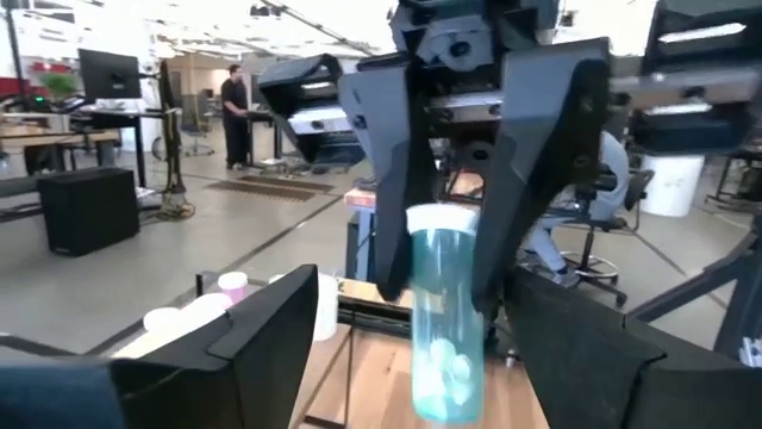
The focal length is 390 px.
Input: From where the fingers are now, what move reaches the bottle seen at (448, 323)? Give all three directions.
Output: 0.9 centimetres to the right, 1.3 centimetres down, 0.1 centimetres back
